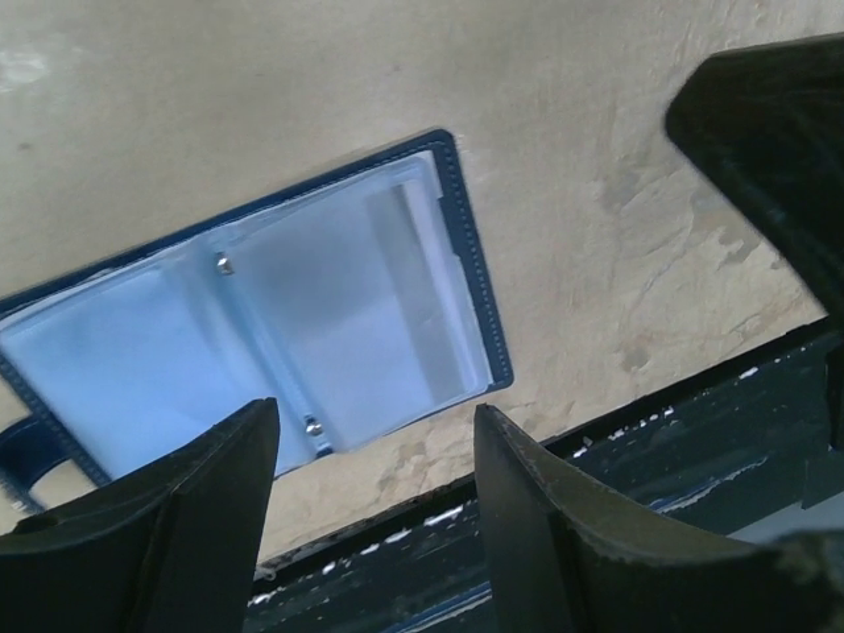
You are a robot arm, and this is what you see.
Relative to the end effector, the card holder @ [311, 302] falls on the left.
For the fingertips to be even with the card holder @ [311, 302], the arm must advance 1.9 inches.
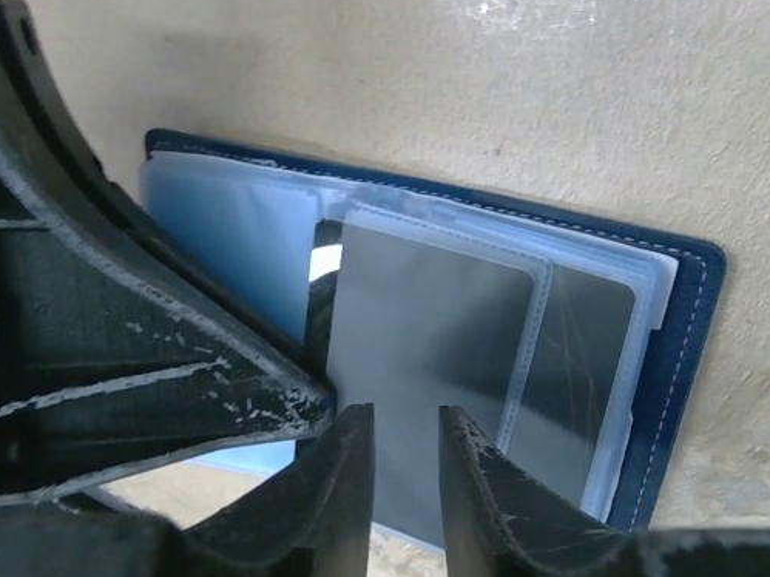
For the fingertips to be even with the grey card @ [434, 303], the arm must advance 1.2 inches.
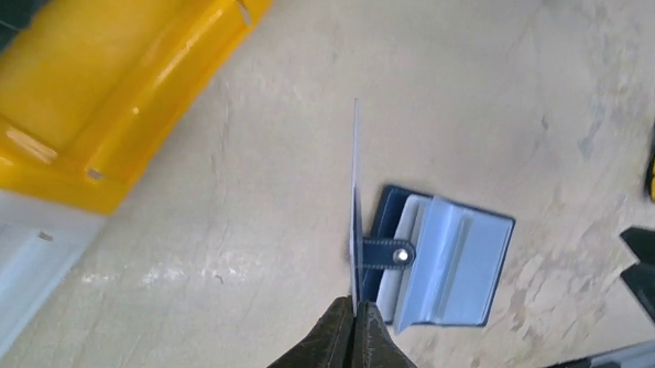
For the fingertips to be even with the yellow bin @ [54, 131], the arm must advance 3.4 inches.
